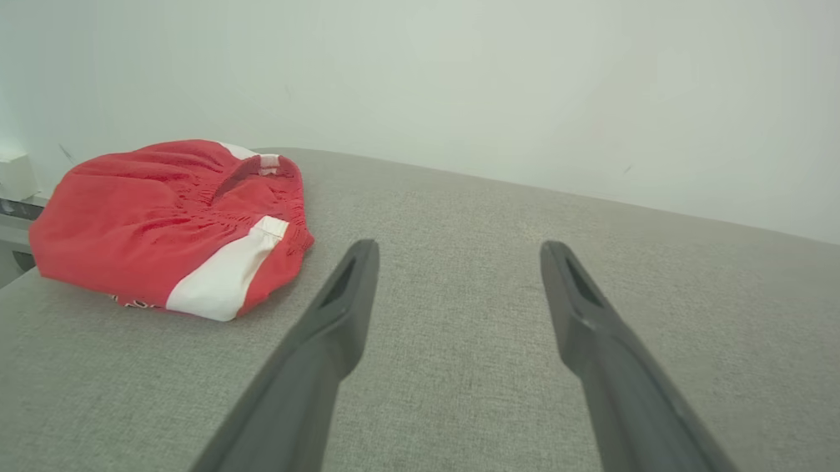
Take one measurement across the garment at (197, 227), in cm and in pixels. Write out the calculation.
Actual span ≈ 18.8 cm
Opposite edges: (48, 202), (309, 247)
Span in pixels = √((309 − 48)² + (247 − 202)²) = 265 px
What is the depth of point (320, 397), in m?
0.071
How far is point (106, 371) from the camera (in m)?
0.214
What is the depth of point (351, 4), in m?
0.609
